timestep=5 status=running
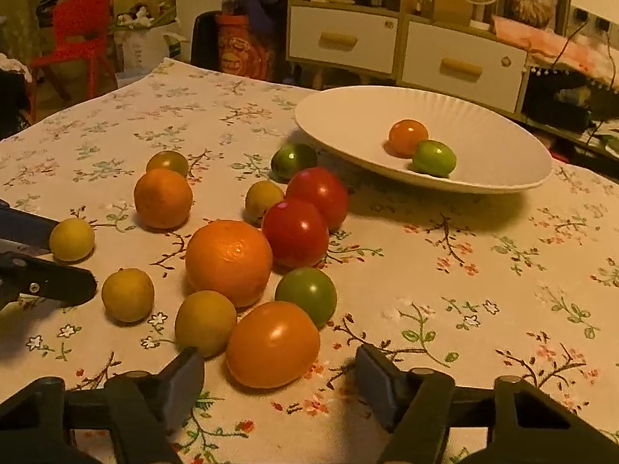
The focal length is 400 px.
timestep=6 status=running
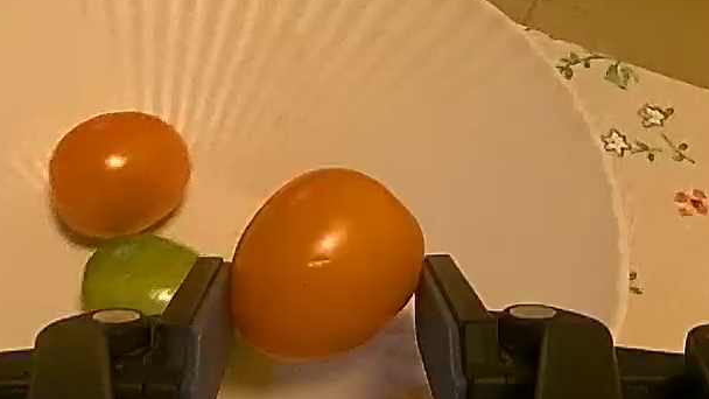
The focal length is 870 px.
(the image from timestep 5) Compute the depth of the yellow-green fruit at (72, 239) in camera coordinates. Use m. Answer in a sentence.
The yellow-green fruit at (72, 239) appears at a camera distance of 0.206 m.
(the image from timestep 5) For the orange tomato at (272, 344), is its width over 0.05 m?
no
